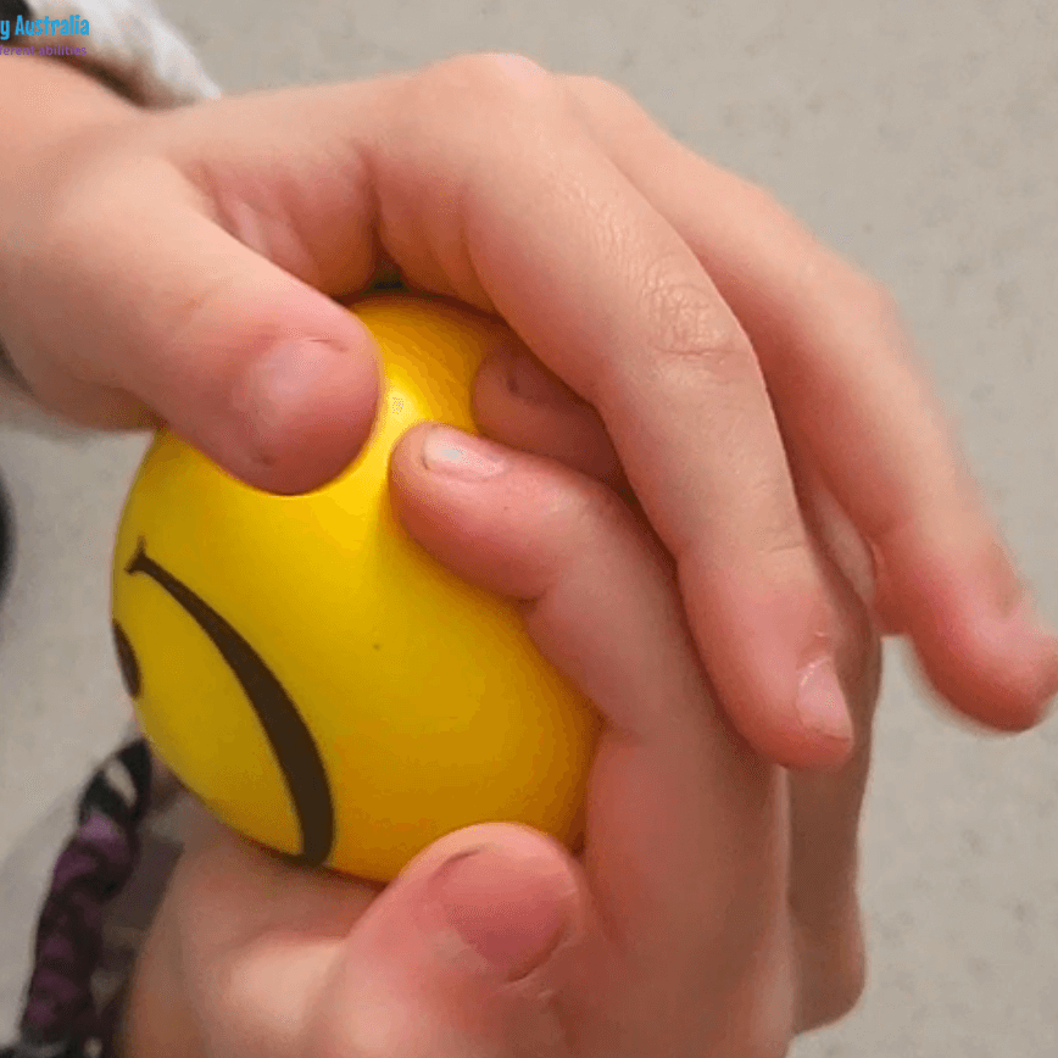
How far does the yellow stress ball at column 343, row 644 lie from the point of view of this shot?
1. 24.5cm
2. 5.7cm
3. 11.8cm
1

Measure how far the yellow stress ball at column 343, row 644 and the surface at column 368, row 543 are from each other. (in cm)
1.2cm

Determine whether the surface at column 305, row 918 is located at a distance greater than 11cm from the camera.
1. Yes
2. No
1

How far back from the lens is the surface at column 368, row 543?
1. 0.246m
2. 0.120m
1

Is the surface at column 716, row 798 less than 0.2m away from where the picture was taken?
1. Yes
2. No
2

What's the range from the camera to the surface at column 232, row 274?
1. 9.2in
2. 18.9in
1

